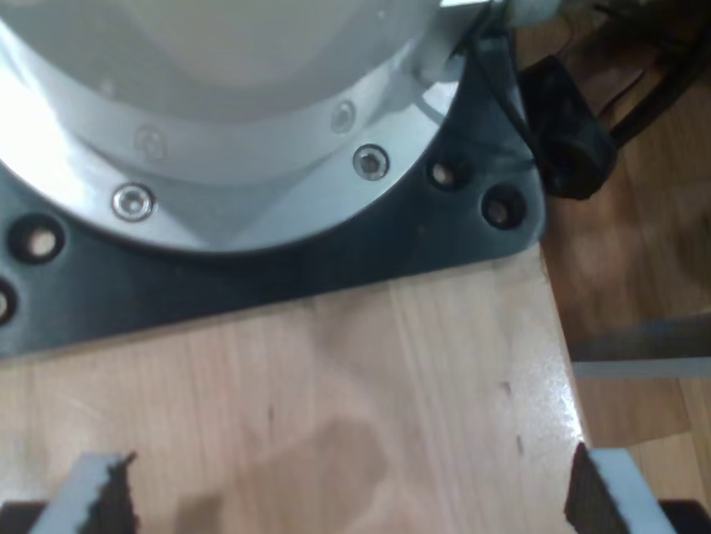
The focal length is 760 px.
Of point (111, 517) and the desk at (381, 382), nearest the camera position is point (111, 517).
How much farther point (541, 311) is than point (222, 124) from the camera: 0.097 metres.
Point (628, 305) appears at a camera distance of 1.060 metres.
Point (706, 466) lies at roughly 1.030 metres from the camera.
From the viewpoint of this photo, point (165, 343) is 0.180 metres away.
Point (643, 263) sits 1.070 metres from the camera.
A string stretched from point (706, 466) to the desk at (381, 382) would measure 0.994 metres.
